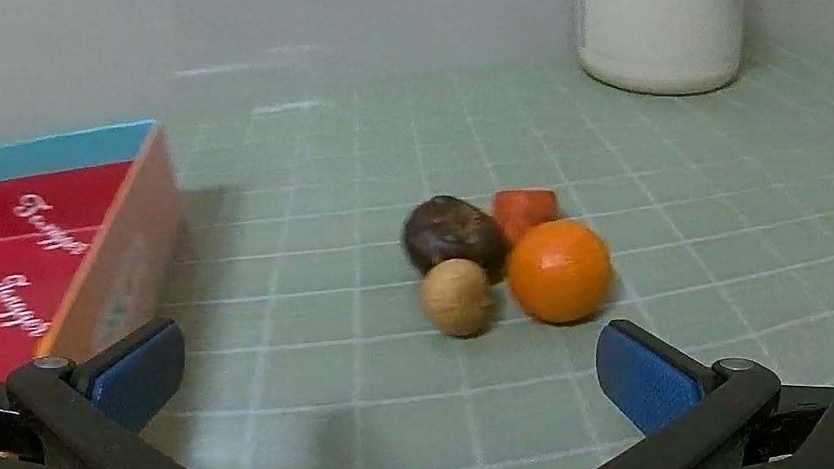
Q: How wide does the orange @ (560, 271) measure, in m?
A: 0.038 meters
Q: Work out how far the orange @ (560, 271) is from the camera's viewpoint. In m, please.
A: 0.218 meters
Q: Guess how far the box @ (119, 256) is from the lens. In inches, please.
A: 8.9 inches
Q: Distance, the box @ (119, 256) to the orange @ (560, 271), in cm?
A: 16.2 centimeters
